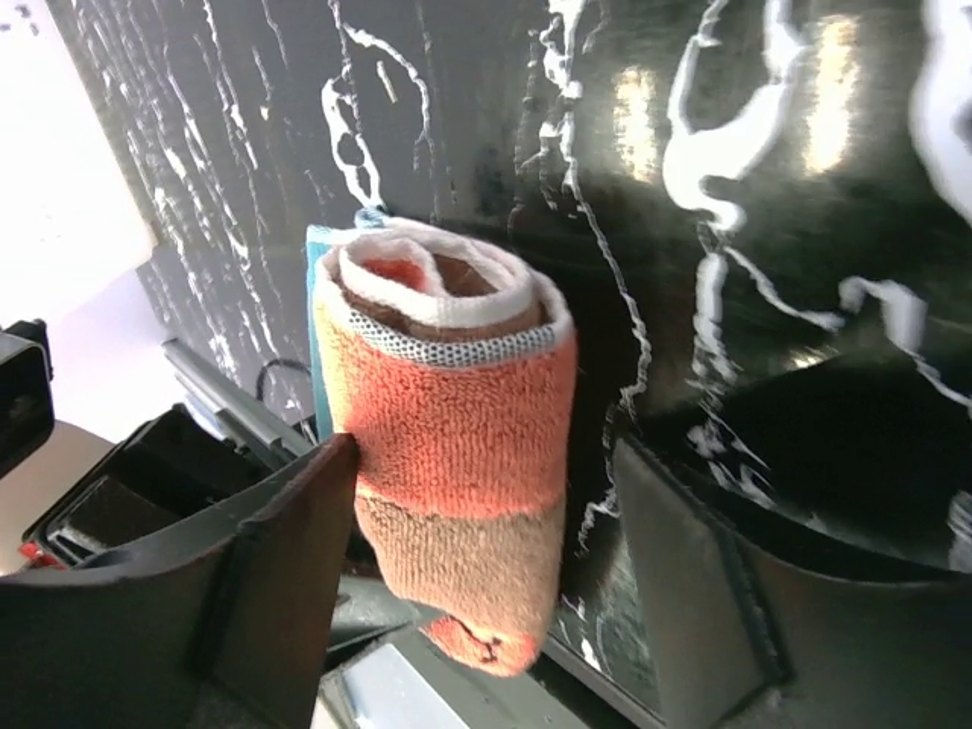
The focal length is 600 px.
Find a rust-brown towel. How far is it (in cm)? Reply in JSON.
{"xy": [447, 340], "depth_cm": 12.4}
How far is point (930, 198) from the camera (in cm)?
8.1
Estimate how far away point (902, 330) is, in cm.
9.1
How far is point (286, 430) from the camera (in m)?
0.431
